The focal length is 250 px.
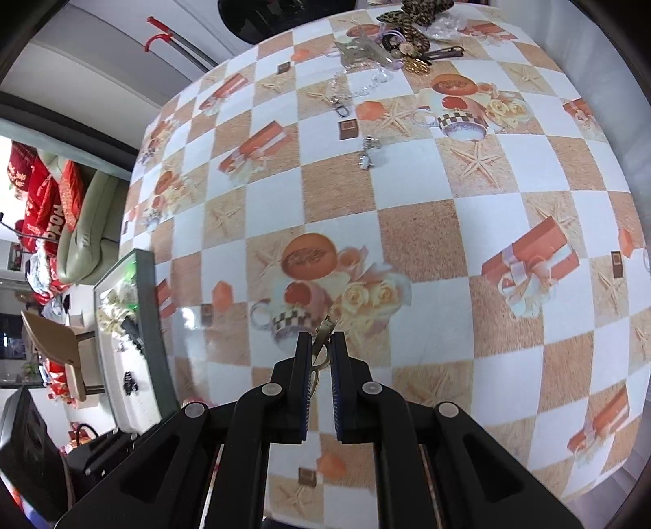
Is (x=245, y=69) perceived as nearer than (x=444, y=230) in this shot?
No

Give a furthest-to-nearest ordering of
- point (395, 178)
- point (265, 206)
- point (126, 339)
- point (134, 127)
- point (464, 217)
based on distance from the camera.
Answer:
point (134, 127) → point (126, 339) → point (265, 206) → point (395, 178) → point (464, 217)

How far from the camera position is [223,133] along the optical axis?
287 mm

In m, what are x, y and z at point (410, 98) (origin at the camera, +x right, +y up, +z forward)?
(0.094, 0.185, 0.196)

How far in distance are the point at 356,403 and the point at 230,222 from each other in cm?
23.7

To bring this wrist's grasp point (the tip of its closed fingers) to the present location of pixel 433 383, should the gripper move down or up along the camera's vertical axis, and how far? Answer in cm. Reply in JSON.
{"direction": "down", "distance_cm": 4.6}

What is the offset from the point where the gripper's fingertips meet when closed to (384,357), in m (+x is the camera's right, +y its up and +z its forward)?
(0.050, -0.025, 0.056)

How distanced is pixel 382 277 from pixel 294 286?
0.077 meters

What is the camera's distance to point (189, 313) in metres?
0.269

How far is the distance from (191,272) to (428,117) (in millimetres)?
311

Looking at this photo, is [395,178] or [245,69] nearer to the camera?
[395,178]

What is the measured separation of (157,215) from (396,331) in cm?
36.9

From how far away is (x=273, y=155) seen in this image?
0.248 metres

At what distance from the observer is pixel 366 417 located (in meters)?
0.069

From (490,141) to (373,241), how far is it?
0.498ft

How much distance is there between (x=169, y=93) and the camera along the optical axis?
0.647 metres

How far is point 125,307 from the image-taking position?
0.960ft

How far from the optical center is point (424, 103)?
7.49 inches

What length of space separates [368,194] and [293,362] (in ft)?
0.519

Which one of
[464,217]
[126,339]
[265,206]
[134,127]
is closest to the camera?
[464,217]

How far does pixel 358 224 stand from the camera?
205mm

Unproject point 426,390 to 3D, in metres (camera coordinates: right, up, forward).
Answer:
(0.084, -0.088, 0.169)

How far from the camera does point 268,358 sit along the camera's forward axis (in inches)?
8.76

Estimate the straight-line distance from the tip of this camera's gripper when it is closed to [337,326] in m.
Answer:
0.074

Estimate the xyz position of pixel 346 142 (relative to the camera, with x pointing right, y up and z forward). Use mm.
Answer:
(26, 132, 217)

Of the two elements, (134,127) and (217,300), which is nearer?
(217,300)

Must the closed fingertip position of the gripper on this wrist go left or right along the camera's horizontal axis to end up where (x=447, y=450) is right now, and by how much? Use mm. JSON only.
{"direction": "right", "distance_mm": 33}
